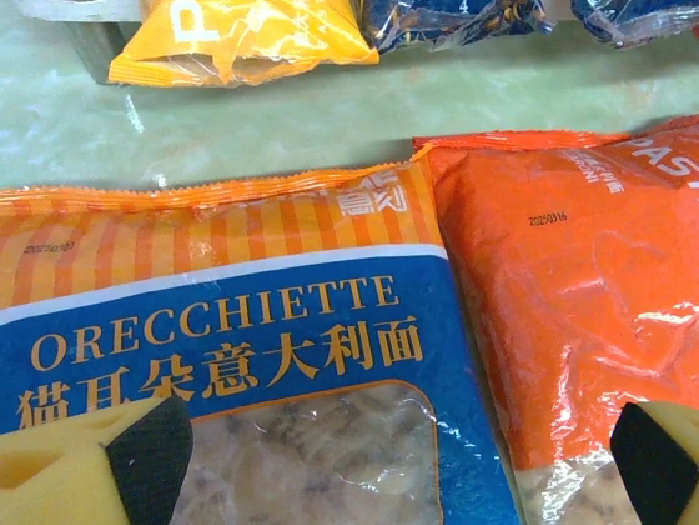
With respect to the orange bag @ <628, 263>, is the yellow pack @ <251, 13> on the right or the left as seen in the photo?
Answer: left
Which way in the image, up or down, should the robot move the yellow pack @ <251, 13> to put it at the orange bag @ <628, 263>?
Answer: down
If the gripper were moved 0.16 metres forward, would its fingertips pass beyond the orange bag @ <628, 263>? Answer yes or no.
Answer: Yes.
